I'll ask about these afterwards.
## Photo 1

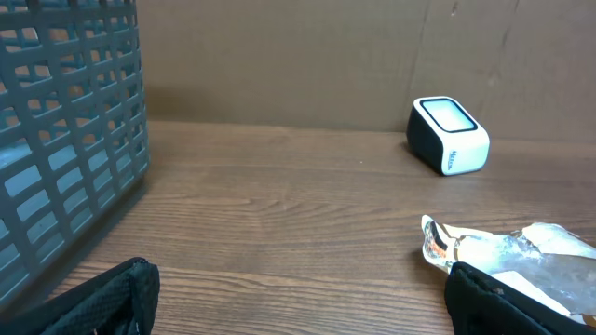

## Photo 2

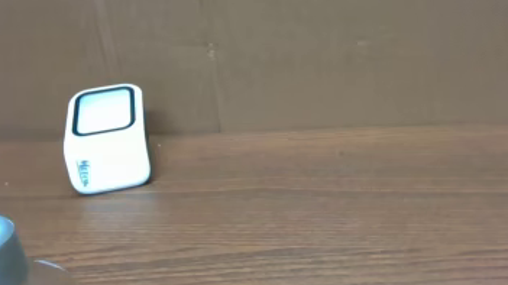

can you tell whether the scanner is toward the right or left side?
left
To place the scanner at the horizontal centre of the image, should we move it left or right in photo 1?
left
